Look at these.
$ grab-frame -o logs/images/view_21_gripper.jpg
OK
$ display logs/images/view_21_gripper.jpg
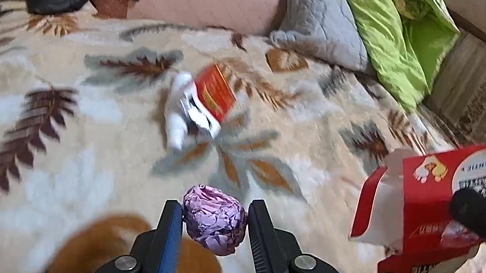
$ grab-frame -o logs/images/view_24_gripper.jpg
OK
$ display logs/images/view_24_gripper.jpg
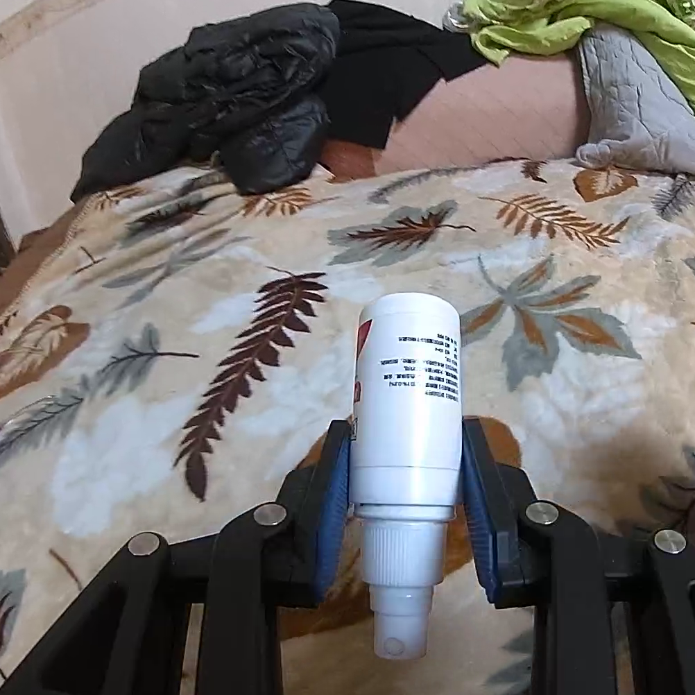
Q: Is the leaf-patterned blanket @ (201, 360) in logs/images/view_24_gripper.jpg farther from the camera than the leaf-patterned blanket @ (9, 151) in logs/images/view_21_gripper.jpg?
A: yes
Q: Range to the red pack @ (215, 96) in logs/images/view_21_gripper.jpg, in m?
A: approximately 0.313 metres
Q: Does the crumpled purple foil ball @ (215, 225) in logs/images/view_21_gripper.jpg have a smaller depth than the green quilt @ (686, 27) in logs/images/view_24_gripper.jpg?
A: yes
